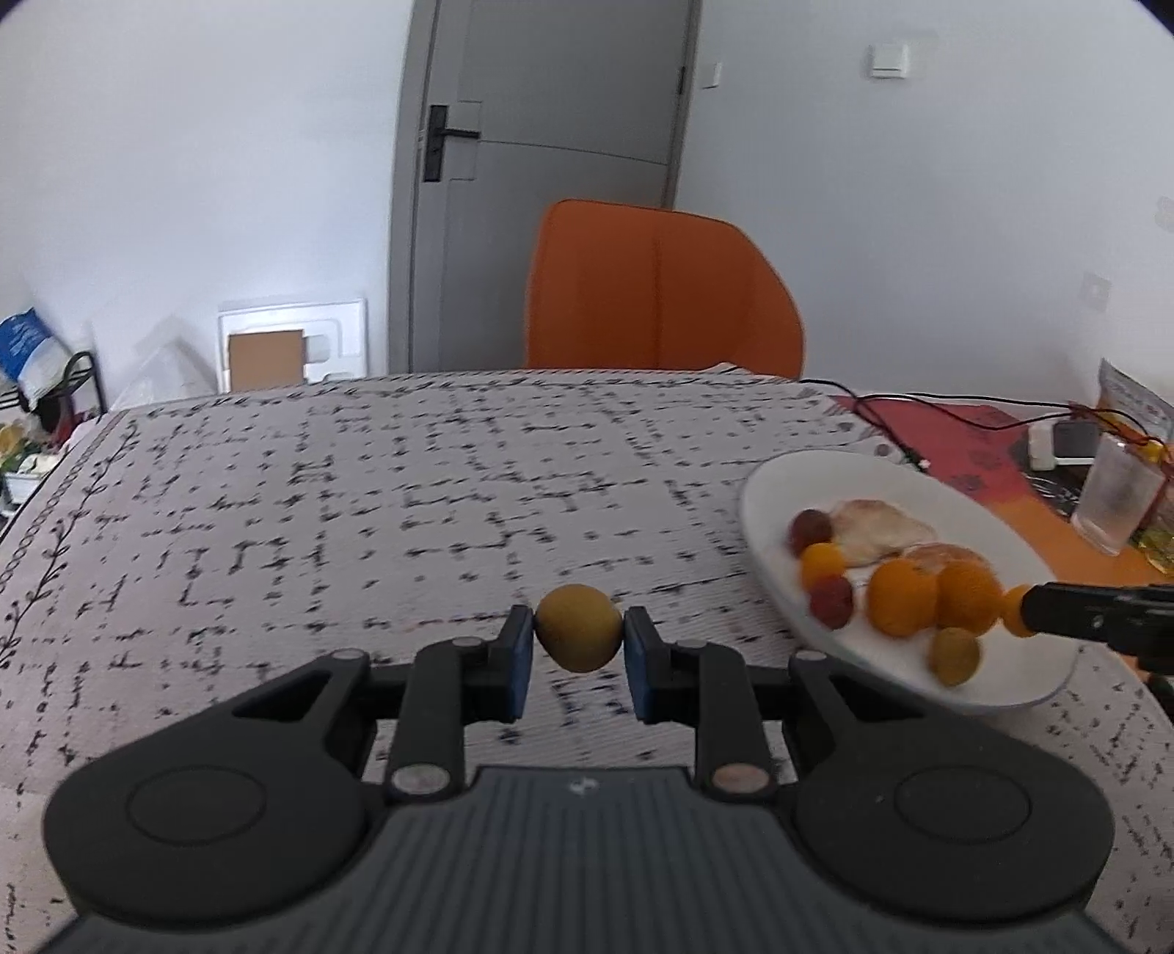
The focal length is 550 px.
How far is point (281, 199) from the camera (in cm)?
118.7
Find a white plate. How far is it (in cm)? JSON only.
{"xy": [1017, 674], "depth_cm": 18.8}
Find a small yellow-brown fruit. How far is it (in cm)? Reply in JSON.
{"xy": [1012, 597], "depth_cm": 17.2}
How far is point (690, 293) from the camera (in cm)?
77.5
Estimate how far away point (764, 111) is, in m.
1.100
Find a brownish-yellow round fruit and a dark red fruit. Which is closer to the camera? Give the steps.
Brownish-yellow round fruit: at (577, 621), depth: about 13.7 cm
Dark red fruit: at (813, 525), depth: about 26.3 cm
Depths: 13.7 < 26.3
Closer: brownish-yellow round fruit
